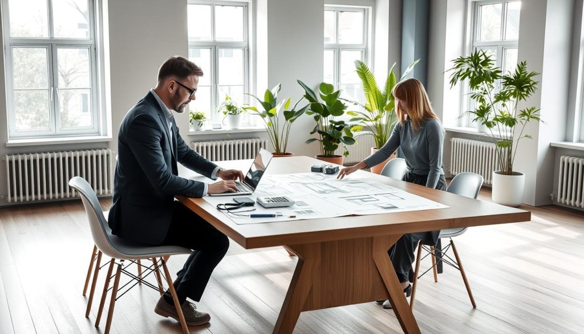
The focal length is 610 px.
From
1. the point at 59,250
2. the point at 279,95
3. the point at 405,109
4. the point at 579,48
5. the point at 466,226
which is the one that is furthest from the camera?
the point at 279,95

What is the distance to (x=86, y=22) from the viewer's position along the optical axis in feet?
21.9

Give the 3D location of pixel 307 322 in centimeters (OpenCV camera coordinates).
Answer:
(9, 89, 350)

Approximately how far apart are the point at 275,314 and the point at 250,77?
4.62 m

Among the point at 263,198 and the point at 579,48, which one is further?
the point at 579,48

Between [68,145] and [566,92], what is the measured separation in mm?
5322

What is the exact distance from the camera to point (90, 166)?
6.63m

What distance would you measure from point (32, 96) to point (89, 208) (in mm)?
4046

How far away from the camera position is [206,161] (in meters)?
3.90

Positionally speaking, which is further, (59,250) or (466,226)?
(59,250)

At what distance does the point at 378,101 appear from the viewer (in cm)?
754

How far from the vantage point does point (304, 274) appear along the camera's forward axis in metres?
2.87

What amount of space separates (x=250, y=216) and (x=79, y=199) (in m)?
4.53

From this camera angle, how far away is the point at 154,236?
320cm

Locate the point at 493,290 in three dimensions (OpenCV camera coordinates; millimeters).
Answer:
(1332, 814, 4059)

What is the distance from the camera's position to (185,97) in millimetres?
3406

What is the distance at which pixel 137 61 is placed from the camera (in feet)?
21.9

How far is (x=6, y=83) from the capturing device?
20.9 ft

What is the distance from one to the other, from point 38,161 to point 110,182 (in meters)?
0.78

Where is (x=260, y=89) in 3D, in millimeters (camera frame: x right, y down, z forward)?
(-388, -961, 7664)

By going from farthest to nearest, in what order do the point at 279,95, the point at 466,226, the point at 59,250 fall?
the point at 279,95
the point at 59,250
the point at 466,226

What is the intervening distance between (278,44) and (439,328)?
4.81 meters
